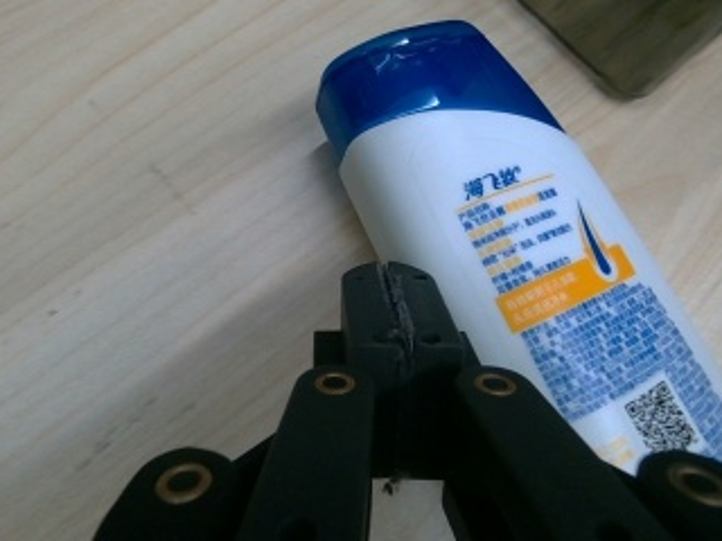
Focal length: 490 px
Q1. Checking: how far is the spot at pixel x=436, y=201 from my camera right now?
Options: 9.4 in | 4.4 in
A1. 4.4 in

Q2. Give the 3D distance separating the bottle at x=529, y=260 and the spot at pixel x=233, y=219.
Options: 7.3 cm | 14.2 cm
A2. 7.3 cm

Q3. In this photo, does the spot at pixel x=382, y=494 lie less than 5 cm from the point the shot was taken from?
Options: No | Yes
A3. No

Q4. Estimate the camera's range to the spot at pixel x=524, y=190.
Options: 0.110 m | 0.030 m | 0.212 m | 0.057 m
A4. 0.110 m

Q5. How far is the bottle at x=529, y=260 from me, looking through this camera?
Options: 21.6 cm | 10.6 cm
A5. 10.6 cm

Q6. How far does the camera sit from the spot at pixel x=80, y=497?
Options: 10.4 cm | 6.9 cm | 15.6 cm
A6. 10.4 cm

